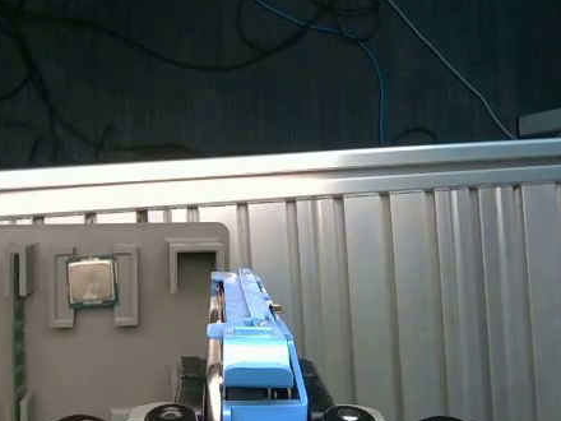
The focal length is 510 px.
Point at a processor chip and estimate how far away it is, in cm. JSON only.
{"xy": [89, 281], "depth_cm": 37.4}
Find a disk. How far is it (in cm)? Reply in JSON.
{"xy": [247, 315], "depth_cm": 16.0}
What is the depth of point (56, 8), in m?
1.212
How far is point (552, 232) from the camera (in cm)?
42.9
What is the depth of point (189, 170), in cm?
40.3
